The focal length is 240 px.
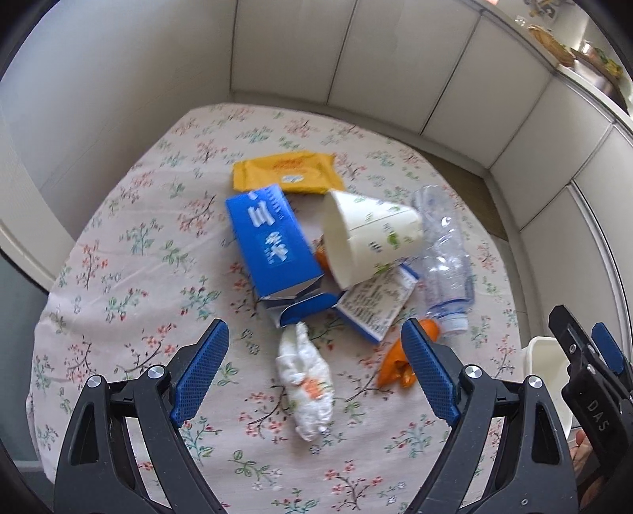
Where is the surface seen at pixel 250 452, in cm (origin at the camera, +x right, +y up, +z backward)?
(-5.3, -15.6, -14.5)

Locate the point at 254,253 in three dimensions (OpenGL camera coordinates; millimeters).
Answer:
(-50, 4, -195)

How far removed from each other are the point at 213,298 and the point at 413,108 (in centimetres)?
94.2

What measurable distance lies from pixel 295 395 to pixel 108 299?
0.203 m

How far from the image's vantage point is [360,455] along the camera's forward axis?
159mm

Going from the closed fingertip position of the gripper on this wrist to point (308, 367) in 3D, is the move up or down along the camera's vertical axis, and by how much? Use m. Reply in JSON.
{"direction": "down", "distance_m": 0.048}

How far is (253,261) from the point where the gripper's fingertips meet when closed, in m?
0.085

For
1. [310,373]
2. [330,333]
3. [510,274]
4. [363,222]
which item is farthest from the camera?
[510,274]

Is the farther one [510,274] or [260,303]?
[510,274]

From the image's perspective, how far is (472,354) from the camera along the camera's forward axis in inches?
8.93

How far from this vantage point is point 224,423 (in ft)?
0.508

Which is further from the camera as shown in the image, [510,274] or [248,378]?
[510,274]

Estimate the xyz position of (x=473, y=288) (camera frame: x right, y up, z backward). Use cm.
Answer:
(16.6, -3.2, -21.9)

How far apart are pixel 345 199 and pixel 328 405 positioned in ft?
0.539

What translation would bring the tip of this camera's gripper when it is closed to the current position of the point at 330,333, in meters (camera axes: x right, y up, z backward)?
(0.013, -0.033, -0.085)

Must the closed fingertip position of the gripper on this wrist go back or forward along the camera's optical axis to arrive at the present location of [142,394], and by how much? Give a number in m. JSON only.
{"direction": "back", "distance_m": 0.077}

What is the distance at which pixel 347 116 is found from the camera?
85.1 centimetres

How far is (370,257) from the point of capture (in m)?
0.190

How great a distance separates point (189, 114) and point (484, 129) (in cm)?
104.5

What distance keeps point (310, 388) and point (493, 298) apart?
0.919ft

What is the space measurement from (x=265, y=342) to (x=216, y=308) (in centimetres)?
5.3

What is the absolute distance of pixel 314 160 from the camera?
0.290 meters

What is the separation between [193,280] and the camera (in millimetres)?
211

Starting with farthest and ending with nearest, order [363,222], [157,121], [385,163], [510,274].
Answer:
[510,274], [157,121], [385,163], [363,222]

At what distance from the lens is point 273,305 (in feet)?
0.618

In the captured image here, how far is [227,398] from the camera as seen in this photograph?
0.167m

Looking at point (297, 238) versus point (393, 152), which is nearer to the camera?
point (297, 238)
